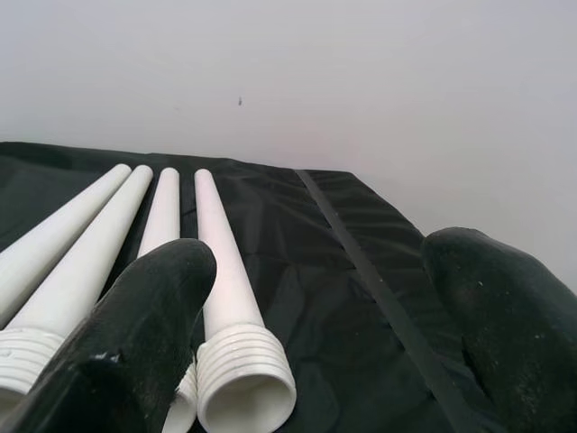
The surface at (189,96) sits fifty-seven centimetres from the camera.
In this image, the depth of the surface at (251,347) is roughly seventeen centimetres.
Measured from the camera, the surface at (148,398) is six centimetres away.
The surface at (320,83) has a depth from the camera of fifty-nine centimetres.
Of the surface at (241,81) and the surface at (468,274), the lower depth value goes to the surface at (468,274).
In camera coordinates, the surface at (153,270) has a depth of eight centimetres.
